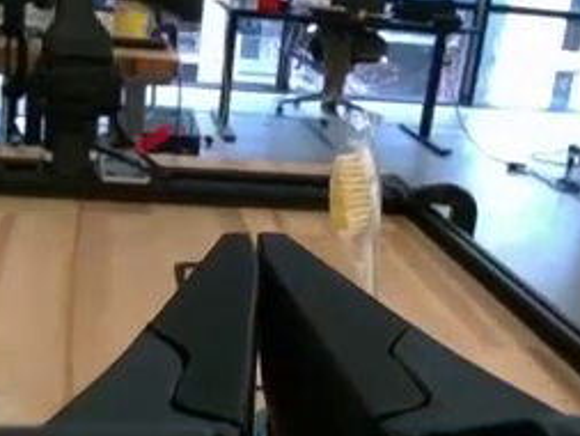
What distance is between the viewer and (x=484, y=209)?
351.4 centimetres

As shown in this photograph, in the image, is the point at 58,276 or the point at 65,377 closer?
the point at 65,377

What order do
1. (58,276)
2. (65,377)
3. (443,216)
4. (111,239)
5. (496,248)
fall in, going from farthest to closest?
(496,248)
(443,216)
(111,239)
(58,276)
(65,377)

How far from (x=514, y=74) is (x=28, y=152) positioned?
485.0cm

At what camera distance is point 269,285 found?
0.301 feet

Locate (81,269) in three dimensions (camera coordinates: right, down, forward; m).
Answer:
(-0.168, 0.041, 0.590)

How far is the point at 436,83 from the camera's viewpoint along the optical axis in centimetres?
470.5

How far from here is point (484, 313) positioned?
0.63 meters

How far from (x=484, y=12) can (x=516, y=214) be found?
6.788ft

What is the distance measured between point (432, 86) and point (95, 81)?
418.7cm

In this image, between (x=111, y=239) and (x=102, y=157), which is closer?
(x=111, y=239)

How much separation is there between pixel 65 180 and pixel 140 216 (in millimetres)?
90

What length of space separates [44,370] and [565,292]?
99.75 inches

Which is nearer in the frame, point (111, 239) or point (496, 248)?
point (111, 239)

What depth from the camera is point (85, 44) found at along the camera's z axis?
2.243 ft

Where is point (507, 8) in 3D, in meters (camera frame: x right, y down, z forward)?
(1.438, -1.406, 5.062)

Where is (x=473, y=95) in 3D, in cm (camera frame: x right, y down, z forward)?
(123.4, -84.8, 522.1)

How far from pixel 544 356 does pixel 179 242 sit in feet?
1.01

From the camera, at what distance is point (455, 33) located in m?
4.71

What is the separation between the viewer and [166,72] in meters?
1.73

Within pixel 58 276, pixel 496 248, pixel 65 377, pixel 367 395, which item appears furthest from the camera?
pixel 496 248

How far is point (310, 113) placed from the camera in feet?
14.70

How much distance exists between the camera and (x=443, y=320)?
60.4 centimetres
